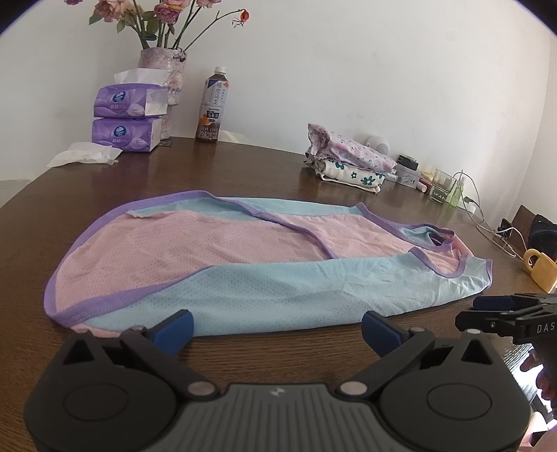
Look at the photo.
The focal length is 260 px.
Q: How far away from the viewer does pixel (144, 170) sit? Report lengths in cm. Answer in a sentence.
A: The distance from the camera to pixel (144, 170) is 36.9 centimeters.
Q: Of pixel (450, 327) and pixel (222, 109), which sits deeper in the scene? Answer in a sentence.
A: For pixel (450, 327) versus pixel (222, 109), the deeper object is pixel (222, 109).
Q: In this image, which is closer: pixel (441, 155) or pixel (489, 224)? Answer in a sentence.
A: Comparing pixel (441, 155) and pixel (489, 224), the smaller distance from the camera belongs to pixel (441, 155).
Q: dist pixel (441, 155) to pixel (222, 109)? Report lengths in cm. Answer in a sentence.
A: Pixel (222, 109) lies at a distance from pixel (441, 155) of about 88.1 centimeters.
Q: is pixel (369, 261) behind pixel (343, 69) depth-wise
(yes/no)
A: no
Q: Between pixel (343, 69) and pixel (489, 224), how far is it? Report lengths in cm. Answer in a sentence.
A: The direct distance between pixel (489, 224) and pixel (343, 69) works out to 129.8 centimeters.
